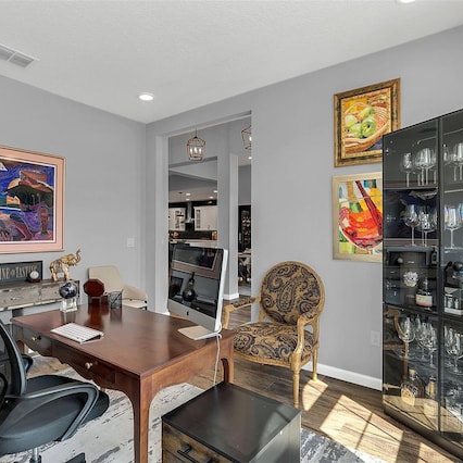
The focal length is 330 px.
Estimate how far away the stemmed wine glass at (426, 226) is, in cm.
234.4
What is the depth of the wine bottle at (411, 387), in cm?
235.9
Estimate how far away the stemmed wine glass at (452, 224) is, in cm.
219.5
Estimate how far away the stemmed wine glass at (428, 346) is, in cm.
231.4
